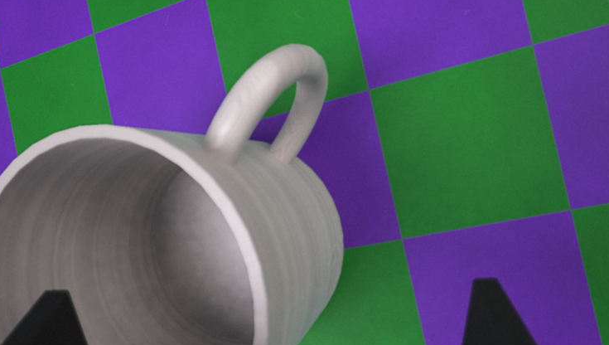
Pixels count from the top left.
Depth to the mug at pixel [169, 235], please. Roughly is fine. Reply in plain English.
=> That's 7 inches.
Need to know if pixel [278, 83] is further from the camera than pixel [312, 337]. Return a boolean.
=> False
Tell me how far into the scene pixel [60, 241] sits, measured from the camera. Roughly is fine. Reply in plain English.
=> 6 inches.
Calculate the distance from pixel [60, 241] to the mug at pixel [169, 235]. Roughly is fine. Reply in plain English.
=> Around 2 inches.
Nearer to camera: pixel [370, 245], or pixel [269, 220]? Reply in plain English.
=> pixel [269, 220]
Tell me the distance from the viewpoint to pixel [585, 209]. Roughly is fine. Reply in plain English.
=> It's roughly 6 inches from the lens.
